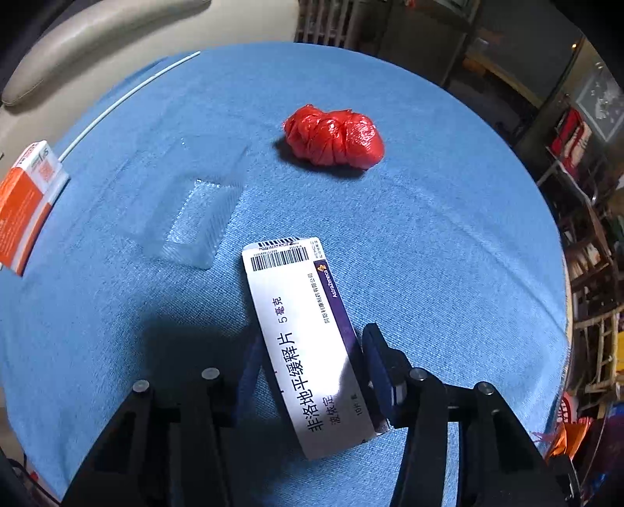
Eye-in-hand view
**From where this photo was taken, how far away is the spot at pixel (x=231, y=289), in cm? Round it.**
14 cm

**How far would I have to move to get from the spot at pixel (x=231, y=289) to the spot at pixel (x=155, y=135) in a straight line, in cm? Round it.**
21 cm

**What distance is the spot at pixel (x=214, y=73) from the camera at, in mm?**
265 mm

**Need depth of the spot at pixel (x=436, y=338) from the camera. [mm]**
136 mm

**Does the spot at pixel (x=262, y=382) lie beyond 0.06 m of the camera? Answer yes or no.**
Yes

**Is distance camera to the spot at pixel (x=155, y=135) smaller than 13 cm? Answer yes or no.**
No

